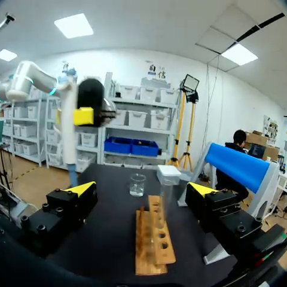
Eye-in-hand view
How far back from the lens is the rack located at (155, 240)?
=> Estimated at 0.203 metres.
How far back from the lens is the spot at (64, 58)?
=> Estimated at 2.052 metres.
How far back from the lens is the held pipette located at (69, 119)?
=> Estimated at 0.158 metres.
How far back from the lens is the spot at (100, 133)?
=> Estimated at 1.907 metres.
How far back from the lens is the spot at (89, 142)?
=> Estimated at 1.992 metres.
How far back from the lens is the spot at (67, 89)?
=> Estimated at 0.143 metres.
